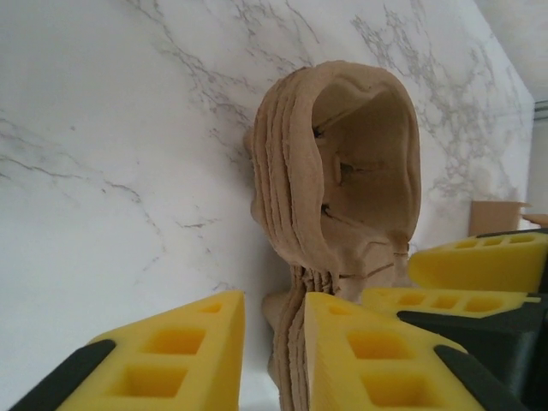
**Left or right: where is the brown pulp cup carrier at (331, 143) relative to the jaws?**
Right, no doubt.

**what's the forward distance to the brown pulp cup carrier from the fingertips along the approach axis**
6 inches.

